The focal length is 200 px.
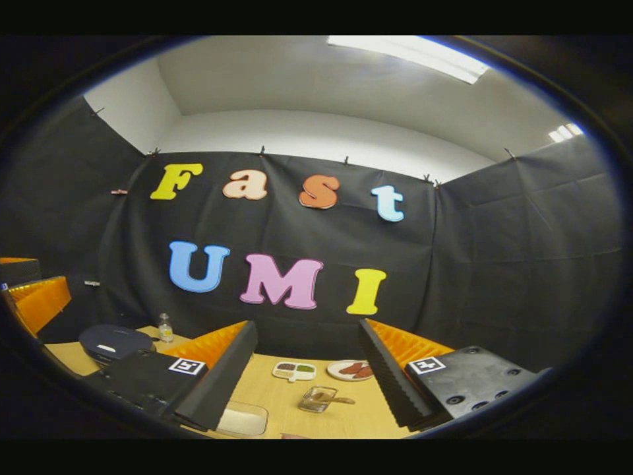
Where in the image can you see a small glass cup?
(317, 400)

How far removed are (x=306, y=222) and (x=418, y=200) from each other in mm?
657

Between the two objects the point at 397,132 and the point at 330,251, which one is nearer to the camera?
the point at 330,251

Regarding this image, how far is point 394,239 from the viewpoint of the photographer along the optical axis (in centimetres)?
94.9

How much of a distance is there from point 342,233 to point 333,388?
30.01 inches

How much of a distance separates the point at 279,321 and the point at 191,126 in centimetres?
189.6

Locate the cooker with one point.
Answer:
(111, 340)

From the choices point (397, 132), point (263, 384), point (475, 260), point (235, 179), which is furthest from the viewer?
point (397, 132)

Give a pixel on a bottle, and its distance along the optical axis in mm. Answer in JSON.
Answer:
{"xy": [165, 327], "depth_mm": 576}

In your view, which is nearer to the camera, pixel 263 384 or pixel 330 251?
pixel 263 384

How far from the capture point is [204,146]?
3.730 ft

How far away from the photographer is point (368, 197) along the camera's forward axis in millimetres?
977

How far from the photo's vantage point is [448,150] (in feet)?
3.785

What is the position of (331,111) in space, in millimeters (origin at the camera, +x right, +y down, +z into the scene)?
(134, -1112, 1219)

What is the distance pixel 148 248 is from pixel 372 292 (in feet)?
3.927

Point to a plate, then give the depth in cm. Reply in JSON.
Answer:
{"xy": [349, 370], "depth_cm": 65.1}

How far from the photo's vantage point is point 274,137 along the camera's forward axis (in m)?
1.088

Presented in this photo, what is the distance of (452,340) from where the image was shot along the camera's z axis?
0.657 meters

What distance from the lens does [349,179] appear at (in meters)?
0.988

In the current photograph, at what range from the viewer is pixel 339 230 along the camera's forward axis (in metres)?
0.922

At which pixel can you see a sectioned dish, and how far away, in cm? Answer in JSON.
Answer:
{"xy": [293, 370], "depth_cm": 64.2}

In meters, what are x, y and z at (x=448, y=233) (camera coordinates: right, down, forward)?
(0.715, -0.040, 0.893)
